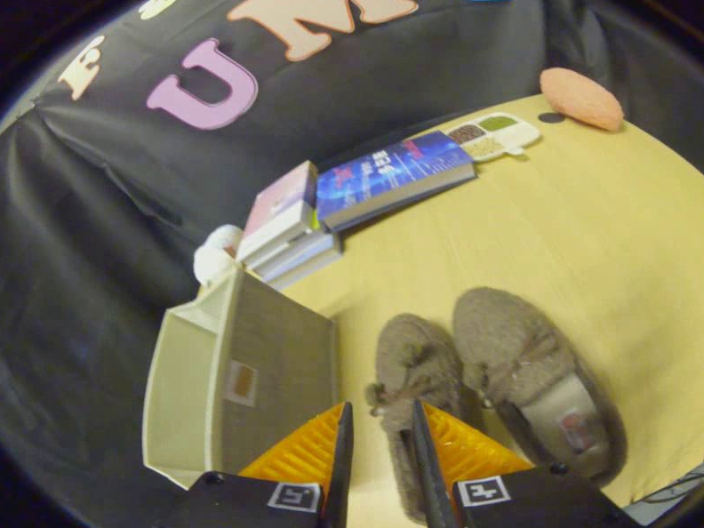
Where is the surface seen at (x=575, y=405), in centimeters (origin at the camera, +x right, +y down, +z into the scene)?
(15.6, 11.0, 13.5)

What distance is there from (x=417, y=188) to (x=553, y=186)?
20.9 centimetres

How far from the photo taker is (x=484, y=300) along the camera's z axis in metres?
0.232

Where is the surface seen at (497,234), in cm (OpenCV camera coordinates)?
(18.6, -4.9, 34.4)

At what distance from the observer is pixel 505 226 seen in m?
0.344

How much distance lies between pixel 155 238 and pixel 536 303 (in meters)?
1.075

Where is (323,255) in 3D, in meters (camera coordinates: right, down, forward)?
(-0.049, -0.017, 0.492)

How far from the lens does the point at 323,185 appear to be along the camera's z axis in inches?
21.63

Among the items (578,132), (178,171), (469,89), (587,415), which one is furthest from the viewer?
(178,171)

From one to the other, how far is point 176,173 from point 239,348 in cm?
84.0

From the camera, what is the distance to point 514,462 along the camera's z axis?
63 mm

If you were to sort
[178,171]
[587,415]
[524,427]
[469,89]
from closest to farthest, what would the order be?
1. [587,415]
2. [524,427]
3. [469,89]
4. [178,171]

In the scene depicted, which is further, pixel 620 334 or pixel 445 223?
pixel 445 223

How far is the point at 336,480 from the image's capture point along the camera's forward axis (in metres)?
0.067

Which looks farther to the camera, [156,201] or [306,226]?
[156,201]

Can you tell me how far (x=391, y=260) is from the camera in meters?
0.424

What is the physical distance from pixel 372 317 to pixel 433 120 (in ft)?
2.052

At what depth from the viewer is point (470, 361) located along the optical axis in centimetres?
21.7

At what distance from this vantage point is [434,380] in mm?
210

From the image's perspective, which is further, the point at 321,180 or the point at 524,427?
the point at 321,180

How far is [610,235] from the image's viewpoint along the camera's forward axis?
0.802 ft

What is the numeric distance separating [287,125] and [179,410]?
0.771 m

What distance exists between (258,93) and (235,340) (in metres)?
0.715
